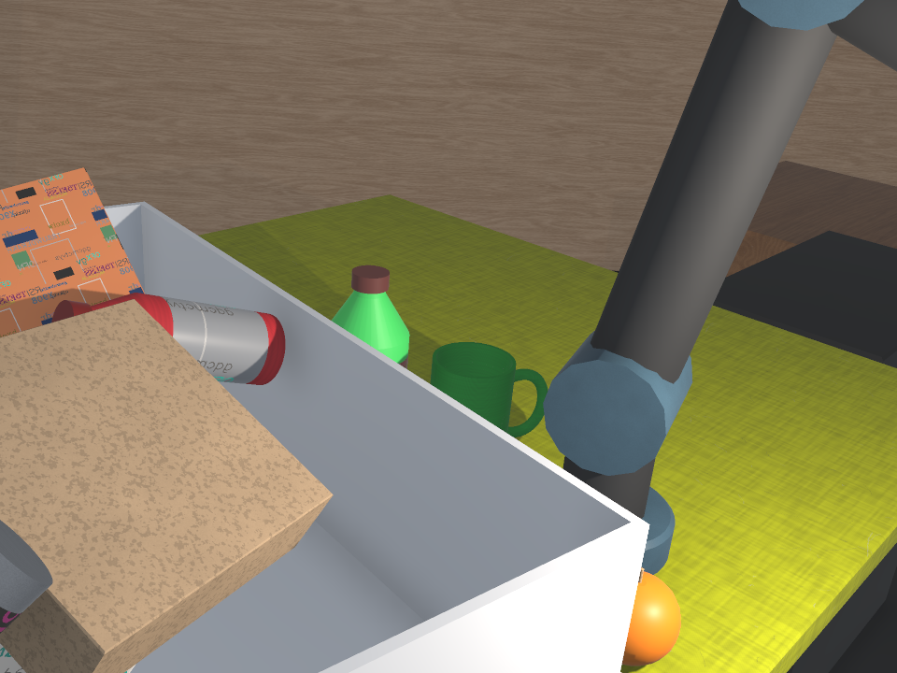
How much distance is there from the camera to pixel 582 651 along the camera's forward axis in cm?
48.8

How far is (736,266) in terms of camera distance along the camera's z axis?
8.117 ft

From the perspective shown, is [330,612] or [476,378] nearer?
[330,612]

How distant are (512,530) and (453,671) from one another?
147 mm

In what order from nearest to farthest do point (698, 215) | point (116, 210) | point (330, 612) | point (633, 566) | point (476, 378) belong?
point (633, 566) → point (698, 215) → point (330, 612) → point (476, 378) → point (116, 210)

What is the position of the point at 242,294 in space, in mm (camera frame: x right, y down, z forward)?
(-162, -33, 764)

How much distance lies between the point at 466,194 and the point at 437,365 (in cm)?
277.7

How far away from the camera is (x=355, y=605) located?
662 millimetres

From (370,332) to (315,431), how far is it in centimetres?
9.4

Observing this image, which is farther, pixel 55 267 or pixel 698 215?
pixel 55 267

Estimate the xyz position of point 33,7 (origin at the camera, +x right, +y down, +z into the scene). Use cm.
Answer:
(-132.8, -105.0, 310.8)

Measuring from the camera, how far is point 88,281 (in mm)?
662

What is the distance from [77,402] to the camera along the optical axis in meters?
0.487

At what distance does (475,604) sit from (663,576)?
0.347 m

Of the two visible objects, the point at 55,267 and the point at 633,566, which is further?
the point at 55,267

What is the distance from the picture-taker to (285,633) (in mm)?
631

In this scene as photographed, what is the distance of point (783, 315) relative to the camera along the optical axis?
1.432 m

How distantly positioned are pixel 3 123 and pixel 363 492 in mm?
3046

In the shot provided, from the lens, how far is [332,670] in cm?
37.5

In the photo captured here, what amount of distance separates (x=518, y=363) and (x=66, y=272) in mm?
514

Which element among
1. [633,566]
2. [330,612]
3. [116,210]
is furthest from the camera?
[116,210]

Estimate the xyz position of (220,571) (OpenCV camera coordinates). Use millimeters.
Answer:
(-107, 111, 457)

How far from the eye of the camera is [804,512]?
32.28 inches
